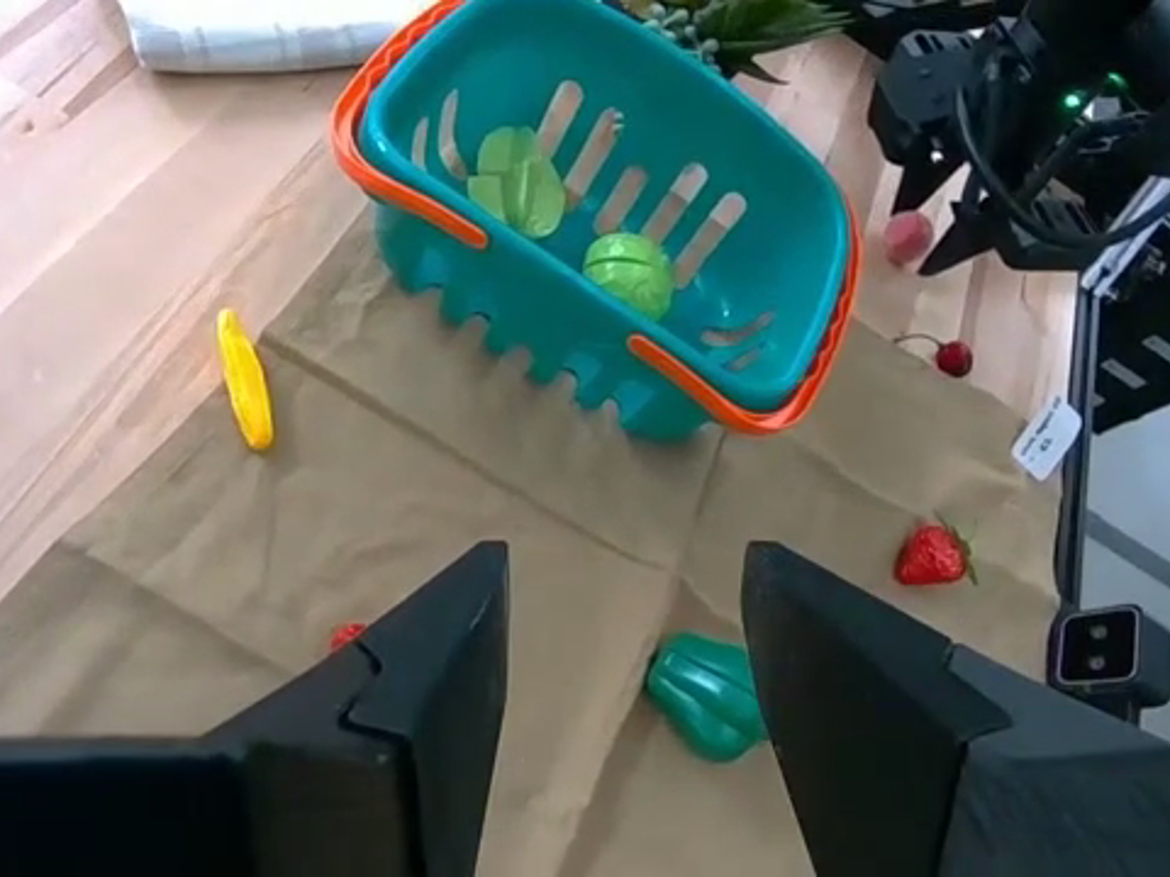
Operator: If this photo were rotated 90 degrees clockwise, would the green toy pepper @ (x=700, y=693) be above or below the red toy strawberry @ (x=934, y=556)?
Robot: above
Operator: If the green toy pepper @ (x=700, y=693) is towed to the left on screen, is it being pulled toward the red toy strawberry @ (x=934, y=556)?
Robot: no
